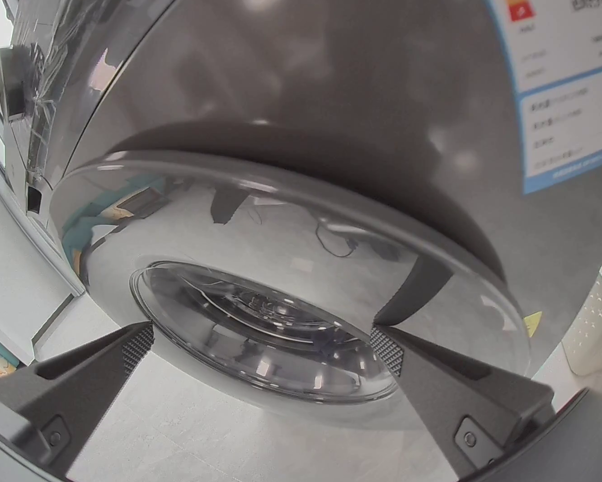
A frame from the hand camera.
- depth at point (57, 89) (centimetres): 6.0
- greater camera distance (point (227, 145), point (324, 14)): point (227, 145)
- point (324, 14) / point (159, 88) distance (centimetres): 6.3
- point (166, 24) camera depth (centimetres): 4.8
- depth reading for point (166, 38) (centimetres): 5.1
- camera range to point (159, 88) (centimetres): 6.4
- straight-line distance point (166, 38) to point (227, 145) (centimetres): 4.5
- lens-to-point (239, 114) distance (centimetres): 6.9
